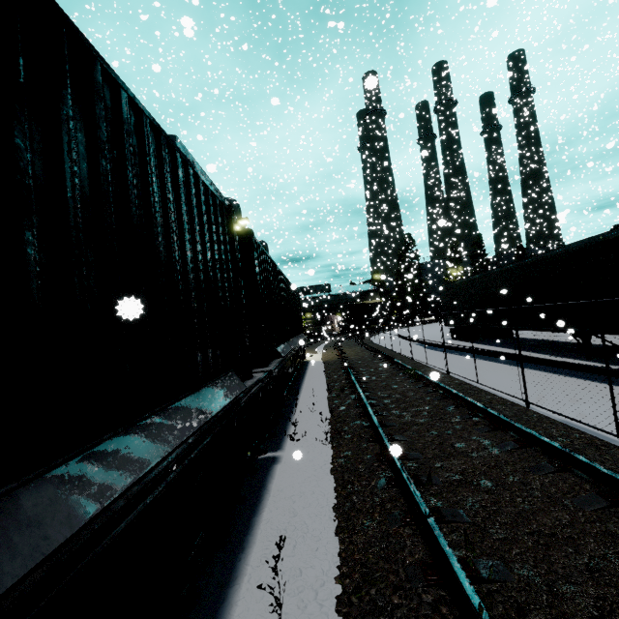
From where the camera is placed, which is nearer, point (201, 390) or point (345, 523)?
point (201, 390)

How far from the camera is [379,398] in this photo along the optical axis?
8.12 metres

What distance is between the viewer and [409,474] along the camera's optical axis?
4047 millimetres

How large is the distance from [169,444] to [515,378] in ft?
38.2

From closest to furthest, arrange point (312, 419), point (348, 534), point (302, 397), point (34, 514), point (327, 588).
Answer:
point (34, 514)
point (327, 588)
point (348, 534)
point (312, 419)
point (302, 397)

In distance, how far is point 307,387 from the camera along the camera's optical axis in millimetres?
10555

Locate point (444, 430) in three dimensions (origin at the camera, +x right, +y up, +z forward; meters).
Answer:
(2.41, -2.17, 5.54)

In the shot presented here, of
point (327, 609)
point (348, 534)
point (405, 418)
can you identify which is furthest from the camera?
point (405, 418)

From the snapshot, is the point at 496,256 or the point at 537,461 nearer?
the point at 537,461

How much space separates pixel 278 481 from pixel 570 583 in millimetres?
3141

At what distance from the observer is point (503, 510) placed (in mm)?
3260

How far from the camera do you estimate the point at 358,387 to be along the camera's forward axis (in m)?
8.77

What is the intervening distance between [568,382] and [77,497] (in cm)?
1189

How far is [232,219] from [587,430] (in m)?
6.77

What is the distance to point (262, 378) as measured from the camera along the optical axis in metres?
4.68

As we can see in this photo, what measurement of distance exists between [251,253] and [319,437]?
3783 mm

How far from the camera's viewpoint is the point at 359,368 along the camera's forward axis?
531 inches

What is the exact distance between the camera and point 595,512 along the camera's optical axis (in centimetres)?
306

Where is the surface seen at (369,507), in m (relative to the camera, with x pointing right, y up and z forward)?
(0.70, -2.29, 3.59)

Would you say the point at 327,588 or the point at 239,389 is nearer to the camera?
the point at 327,588

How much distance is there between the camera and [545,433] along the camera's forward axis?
16.2ft

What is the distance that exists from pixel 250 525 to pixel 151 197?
3.45 meters

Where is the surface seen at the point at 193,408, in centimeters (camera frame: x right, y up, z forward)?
(-95, -81, 254)
